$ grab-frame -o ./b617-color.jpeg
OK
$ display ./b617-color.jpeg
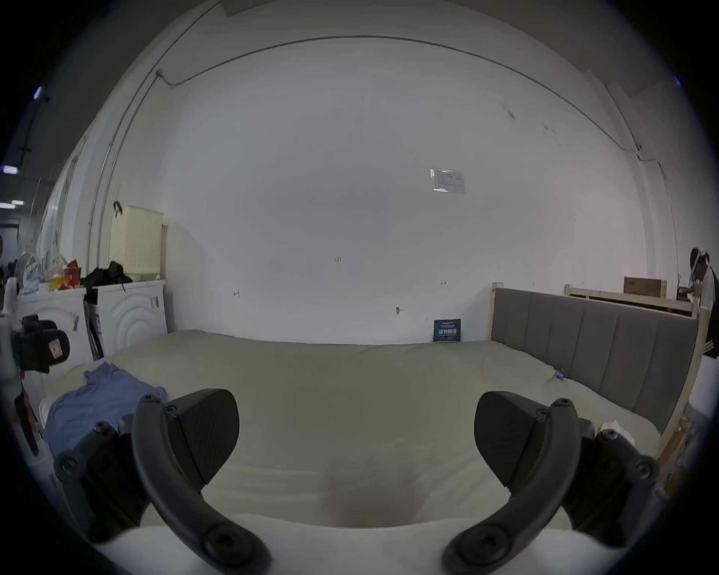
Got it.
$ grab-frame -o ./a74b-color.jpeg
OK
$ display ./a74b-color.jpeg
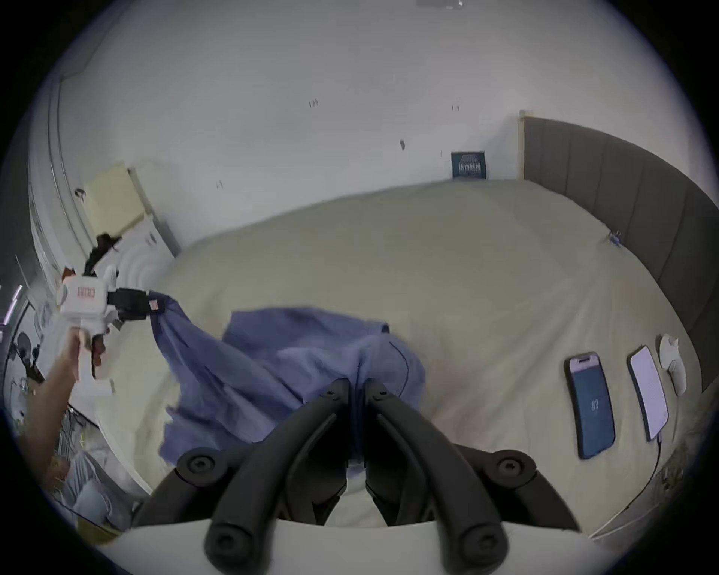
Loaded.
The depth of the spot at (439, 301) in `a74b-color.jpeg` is 0.34 m.
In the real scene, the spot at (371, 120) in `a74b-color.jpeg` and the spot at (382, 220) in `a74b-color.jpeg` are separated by 0.52 m, point to point.
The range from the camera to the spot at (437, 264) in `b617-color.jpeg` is 1.17 m.
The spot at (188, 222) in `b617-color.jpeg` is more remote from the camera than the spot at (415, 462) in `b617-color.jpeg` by 0.82 m.
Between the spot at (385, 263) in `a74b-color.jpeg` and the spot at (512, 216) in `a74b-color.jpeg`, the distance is 0.40 m.
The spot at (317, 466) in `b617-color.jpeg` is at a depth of 0.32 m.
